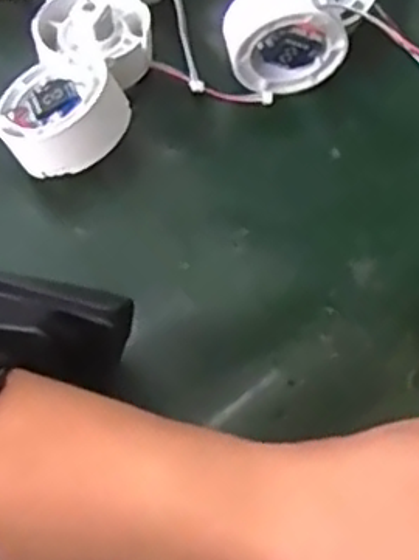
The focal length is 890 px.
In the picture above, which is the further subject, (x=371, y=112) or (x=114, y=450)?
(x=371, y=112)

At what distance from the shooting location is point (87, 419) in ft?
0.854

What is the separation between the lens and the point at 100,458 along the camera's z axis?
0.252 m

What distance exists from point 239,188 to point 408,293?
8.8cm

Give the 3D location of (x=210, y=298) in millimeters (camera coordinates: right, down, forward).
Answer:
(0, 7, 360)

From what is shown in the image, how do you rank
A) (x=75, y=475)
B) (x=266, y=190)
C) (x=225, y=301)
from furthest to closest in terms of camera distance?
(x=266, y=190)
(x=225, y=301)
(x=75, y=475)

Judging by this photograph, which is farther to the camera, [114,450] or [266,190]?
[266,190]

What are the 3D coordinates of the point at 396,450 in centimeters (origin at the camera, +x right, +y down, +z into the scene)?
(4.9, 4.4, 23.6)

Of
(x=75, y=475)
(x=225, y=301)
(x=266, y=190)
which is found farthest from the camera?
(x=266, y=190)

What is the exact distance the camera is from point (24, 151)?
1.210ft

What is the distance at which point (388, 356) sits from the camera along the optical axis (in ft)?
1.159

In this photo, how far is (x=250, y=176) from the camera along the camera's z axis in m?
0.403

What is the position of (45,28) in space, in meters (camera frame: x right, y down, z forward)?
(-0.078, -0.120, 0.414)

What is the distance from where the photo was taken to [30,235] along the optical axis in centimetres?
37.8

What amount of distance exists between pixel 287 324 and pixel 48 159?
11.9cm

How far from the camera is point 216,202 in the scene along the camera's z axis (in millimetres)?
393

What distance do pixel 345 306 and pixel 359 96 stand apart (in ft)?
0.403

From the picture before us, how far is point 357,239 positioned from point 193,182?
0.078 m

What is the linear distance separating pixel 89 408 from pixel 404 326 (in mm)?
151

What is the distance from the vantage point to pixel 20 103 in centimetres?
38.2

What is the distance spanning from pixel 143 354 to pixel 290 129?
0.465 ft

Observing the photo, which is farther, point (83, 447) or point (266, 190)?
point (266, 190)

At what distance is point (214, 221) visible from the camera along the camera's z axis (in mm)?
386
